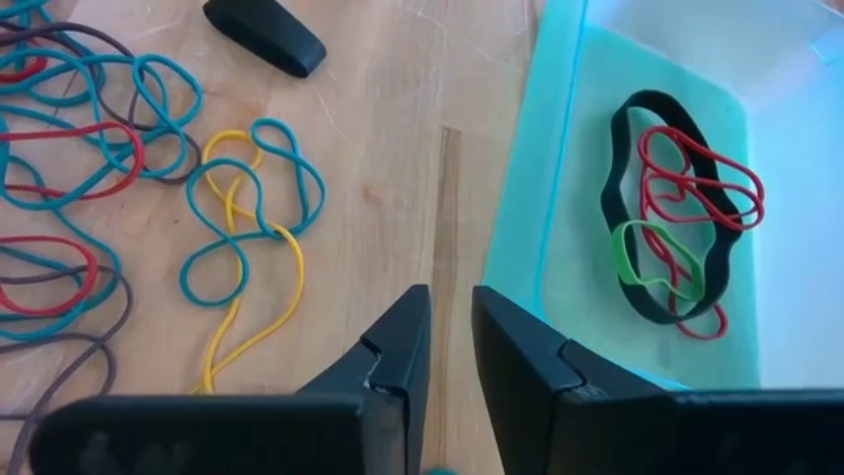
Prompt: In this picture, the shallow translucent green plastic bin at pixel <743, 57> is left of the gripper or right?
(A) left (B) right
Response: (B) right

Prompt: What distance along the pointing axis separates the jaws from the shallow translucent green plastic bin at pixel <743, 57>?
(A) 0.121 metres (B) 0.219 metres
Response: (B) 0.219 metres

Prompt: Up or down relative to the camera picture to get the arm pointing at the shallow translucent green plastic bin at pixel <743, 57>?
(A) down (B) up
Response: (B) up

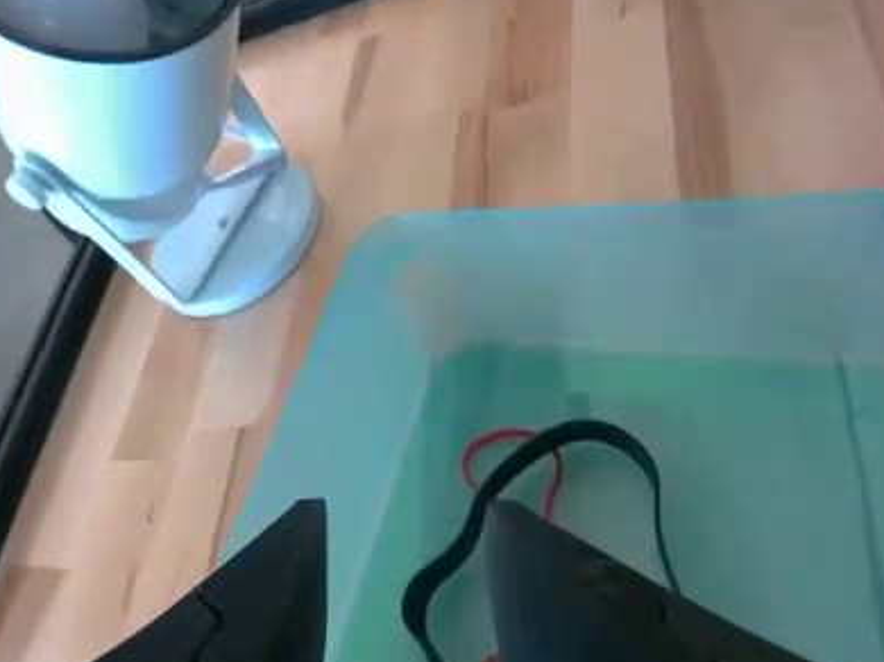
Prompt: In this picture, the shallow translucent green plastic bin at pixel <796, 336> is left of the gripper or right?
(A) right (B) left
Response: (A) right

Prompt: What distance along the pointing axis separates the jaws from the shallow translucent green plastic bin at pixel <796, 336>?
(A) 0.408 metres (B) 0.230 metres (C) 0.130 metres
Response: (C) 0.130 metres

